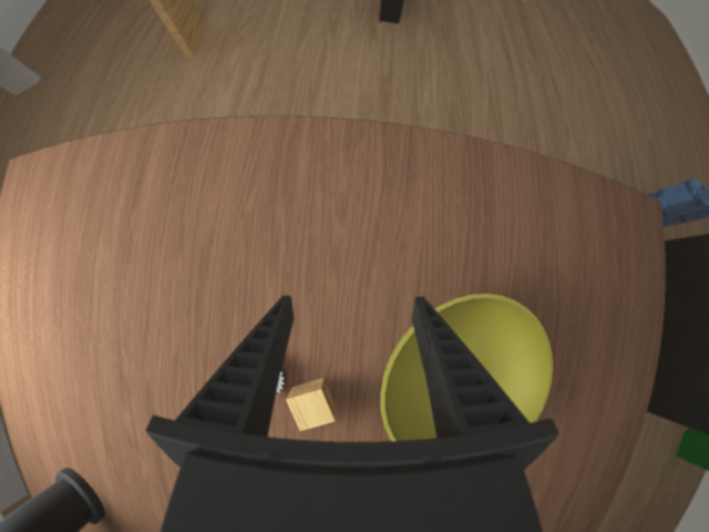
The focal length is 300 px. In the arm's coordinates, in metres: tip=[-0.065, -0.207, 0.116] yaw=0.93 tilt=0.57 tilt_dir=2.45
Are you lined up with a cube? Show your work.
Cube: at (311, 405)
Going straight down, the gripper lands at: (349, 296)
Error right in the picture ≈ -0.027 m
Error up in the picture ≈ -0.079 m
Picture right, in the arm's axes = (cos(yaw), sin(yaw)) = (cos(0.93), sin(0.93)) = (0.598, 0.802)
Picture up, in the arm's axes = (-sin(yaw), cos(yaw)) = (-0.802, 0.598)
Move = error right × picture right + error up × picture up = -0.027 × (0.598, 0.802) + (-0.079) × (-0.802, 0.598) = (0.047, -0.069) m
Target = tip + move = (-0.065, -0.207) + (0.047, -0.069) = (-0.018, -0.276) m
Distance to move = √(0.047² + (-0.069)²) = 0.083 m
Lined up (within 0.02 m)? 0.083 ≥ 0.02, so no
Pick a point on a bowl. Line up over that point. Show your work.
Bowl: at (495, 346)
Going straight down, the gripper lands at: (349, 296)
Error right in the picture ≈ 0.124 m
Error up in the picture ≈ -0.044 m
Picture right, in the arm's axes = (cos(yaw), sin(yaw)) = (cos(0.93), sin(0.93)) = (0.598, 0.802)
Picture up, in the arm's axes = (-sin(yaw), cos(yaw)) = (-0.802, 0.598)
Move = error right × picture right + error up × picture up = 0.124 × (0.598, 0.802) + (-0.044) × (-0.802, 0.598) = (0.109, 0.073) m
Target = tip + move = (-0.065, -0.207) + (0.109, 0.073) = (0.044, -0.134) m
Distance to move = √(0.109² + 0.073²) = 0.131 m
Already lined up (within 0.02 m)? 0.131 ≥ 0.02, so no
